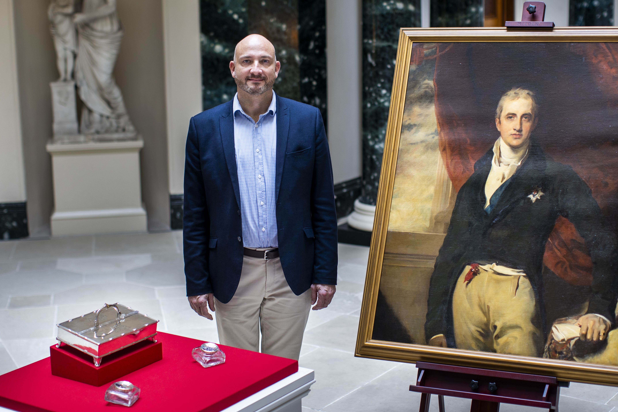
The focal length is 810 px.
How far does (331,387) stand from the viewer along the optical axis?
436cm

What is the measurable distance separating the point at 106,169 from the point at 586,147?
5944 millimetres

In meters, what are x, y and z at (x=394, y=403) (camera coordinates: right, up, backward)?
(0.43, -1.00, -4.13)

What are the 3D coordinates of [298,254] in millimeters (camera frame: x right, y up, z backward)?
(-40, -183, -3039)

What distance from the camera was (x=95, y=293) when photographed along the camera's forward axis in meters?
6.02

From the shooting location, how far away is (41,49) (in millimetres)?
7807

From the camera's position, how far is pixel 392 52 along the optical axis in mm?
6891

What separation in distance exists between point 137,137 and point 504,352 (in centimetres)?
592

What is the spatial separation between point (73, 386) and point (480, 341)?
124 cm

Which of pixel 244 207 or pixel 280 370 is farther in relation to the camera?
pixel 244 207

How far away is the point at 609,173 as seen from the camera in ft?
8.38

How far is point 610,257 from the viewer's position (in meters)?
2.51

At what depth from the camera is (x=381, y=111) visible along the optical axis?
23.0ft

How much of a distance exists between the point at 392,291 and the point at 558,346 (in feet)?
1.83

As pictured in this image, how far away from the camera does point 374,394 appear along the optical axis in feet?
13.9

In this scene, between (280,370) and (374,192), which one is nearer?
(280,370)

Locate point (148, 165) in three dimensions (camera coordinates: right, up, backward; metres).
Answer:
(-1.65, 0.42, -8.33)

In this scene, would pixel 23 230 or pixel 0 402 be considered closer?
pixel 0 402

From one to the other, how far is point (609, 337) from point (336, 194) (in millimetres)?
5552

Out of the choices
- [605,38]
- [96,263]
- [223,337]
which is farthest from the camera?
[96,263]

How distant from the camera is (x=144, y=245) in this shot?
740cm

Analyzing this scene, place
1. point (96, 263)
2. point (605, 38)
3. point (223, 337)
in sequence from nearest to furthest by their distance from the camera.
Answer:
point (605, 38)
point (223, 337)
point (96, 263)

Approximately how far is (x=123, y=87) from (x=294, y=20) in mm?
1996
